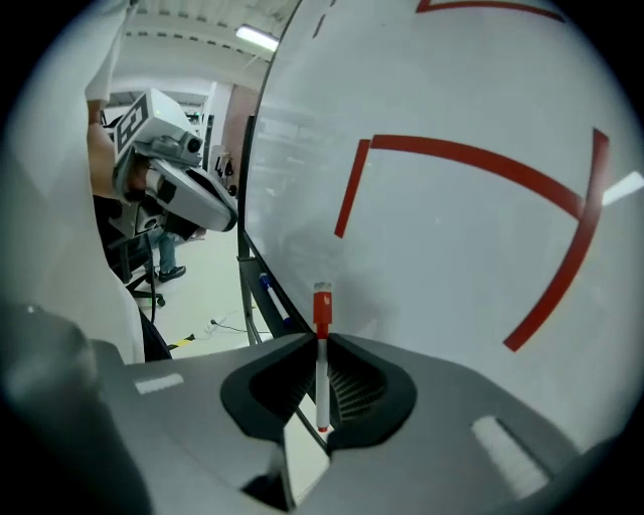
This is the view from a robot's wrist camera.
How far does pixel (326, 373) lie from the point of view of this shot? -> 10.3 centimeters
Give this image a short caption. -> Gripper holding a marker by a whiteboard
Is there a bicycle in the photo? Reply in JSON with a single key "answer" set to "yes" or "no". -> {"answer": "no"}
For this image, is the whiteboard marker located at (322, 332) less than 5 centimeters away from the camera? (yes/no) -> no
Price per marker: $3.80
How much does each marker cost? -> Each marker costs $3.80.
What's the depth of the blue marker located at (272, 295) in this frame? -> 23.3 centimeters
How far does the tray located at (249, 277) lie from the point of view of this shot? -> 26.5 centimeters
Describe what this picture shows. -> A gripper holds a red and white marker in front of a whiteboard marked with red strips, with a person's clothing and another device visible on the left.
